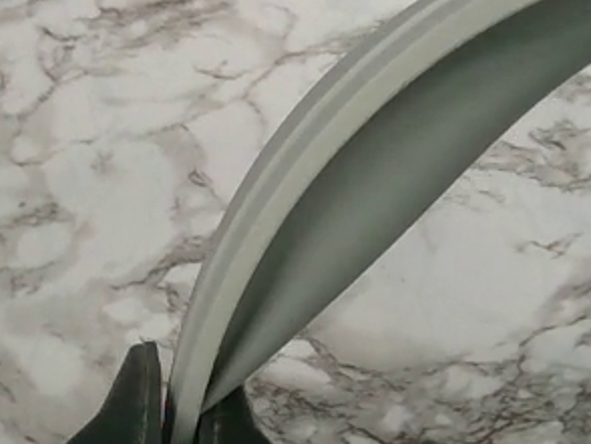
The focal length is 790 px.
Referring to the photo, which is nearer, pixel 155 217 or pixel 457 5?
pixel 457 5

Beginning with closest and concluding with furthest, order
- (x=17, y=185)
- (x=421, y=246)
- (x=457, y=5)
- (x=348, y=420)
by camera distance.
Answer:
(x=457, y=5), (x=348, y=420), (x=421, y=246), (x=17, y=185)

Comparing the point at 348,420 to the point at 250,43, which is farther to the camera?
the point at 250,43

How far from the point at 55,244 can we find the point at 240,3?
0.629ft

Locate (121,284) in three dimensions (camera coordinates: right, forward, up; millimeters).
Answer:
(-99, 439, -35)

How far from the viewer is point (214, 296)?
0.109m

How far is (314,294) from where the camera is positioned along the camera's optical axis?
4.58 inches

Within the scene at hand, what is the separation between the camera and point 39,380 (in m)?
0.420

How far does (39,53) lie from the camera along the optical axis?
509mm

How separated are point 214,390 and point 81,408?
0.325 m

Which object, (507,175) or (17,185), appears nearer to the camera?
(507,175)

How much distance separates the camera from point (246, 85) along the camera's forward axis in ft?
1.585

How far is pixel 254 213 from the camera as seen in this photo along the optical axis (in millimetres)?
108

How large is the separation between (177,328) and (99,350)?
0.046 m

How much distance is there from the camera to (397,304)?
41.9 centimetres

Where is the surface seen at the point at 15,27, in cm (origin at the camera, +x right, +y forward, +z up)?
(-18.7, 52.0, 12.9)

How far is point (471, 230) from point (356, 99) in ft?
1.108

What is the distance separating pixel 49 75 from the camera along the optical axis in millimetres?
501

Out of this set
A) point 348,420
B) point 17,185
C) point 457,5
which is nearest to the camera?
point 457,5

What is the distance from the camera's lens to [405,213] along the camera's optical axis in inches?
4.62

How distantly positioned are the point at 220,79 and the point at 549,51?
0.389 metres

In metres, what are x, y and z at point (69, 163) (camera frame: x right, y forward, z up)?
(-0.138, 0.473, 0.035)

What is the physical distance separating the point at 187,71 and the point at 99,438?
1.348 ft
